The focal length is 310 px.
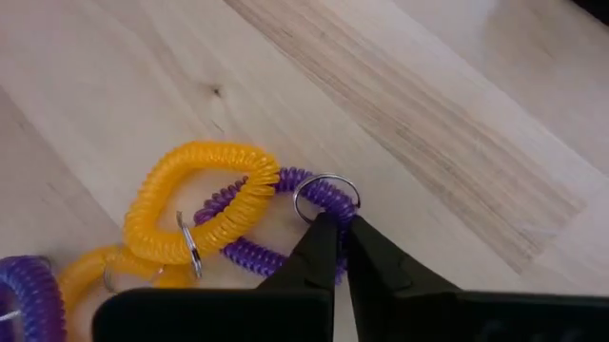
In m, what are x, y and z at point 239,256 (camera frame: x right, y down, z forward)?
(-0.023, 0.027, 0.103)

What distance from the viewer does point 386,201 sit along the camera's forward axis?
10.4cm

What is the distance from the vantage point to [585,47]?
0.101 m

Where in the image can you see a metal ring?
[326, 193]

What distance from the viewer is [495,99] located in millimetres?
102

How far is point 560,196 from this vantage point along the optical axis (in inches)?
3.89

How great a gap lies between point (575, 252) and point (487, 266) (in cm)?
2.7

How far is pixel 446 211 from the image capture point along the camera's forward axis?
102mm

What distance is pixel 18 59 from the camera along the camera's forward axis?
0.117 metres

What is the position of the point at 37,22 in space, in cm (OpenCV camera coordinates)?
(-10.4, -5.9, 11.8)

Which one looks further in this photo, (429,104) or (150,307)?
(429,104)

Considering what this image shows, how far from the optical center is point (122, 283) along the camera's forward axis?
4.35 inches

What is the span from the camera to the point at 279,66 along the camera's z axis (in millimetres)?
109

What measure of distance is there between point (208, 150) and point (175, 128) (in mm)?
17

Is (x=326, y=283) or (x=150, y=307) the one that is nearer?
(x=150, y=307)

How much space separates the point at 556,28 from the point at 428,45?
0.042 m

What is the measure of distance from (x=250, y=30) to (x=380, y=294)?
0.097m

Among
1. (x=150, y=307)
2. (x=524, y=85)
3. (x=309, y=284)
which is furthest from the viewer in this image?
(x=524, y=85)
